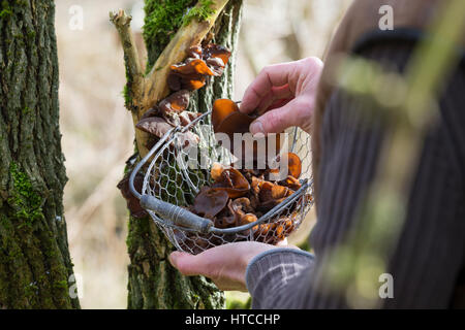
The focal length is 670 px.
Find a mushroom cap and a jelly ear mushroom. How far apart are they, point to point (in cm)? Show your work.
Mushroom cap: at (229, 182), depth ≈ 89.3 cm
Jelly ear mushroom: at (191, 68), depth ≈ 90.6 cm
Offset across the image ≈ 16.1 cm
Depth offset = 90.6 - 89.3 = 1.3 cm
Distance = √(offset across the image² + depth offset²) = √(16.1² + 1.3²) = 16.2 cm
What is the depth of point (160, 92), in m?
0.926
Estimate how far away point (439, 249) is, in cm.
52.1
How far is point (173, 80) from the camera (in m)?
0.923
